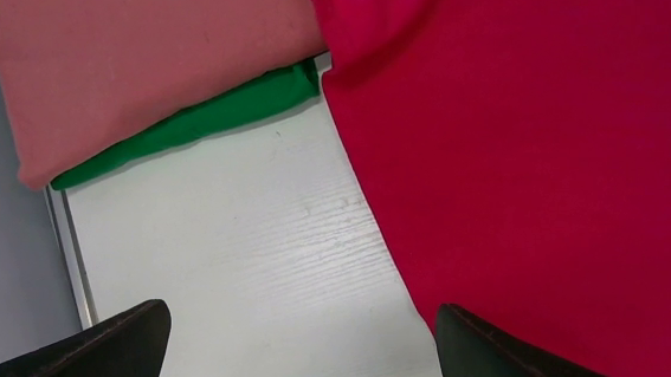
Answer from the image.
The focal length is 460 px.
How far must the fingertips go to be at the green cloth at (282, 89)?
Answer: Around 23.5 centimeters
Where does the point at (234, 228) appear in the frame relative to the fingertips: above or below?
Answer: Above
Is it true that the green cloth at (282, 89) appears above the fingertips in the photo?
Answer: Yes
